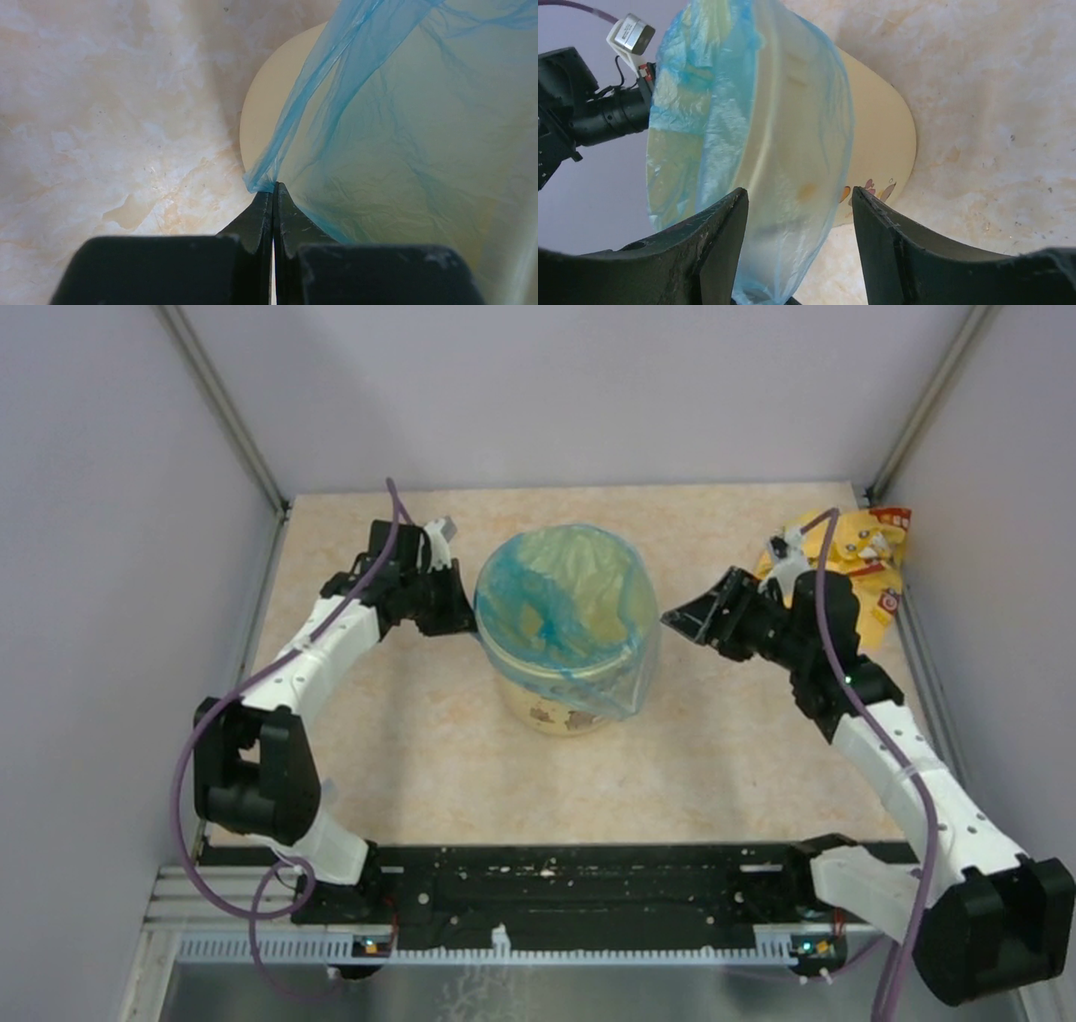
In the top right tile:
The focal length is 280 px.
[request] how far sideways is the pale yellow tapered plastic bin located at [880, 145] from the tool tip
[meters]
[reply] About 0.075 m right, I think.
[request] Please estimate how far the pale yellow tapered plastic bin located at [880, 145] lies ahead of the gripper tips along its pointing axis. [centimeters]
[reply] Approx. 9.7 cm.
